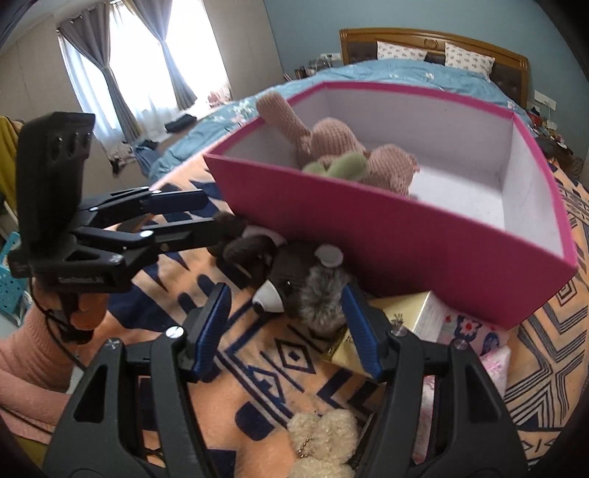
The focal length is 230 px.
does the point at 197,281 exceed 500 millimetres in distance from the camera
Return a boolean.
False
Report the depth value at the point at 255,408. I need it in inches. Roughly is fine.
It's about 5 inches away.
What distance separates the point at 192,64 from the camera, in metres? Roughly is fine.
About 1.75 metres from the camera.
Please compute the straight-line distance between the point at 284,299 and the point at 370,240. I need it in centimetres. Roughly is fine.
Just about 7 centimetres.
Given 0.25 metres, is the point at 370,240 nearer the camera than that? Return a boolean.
True
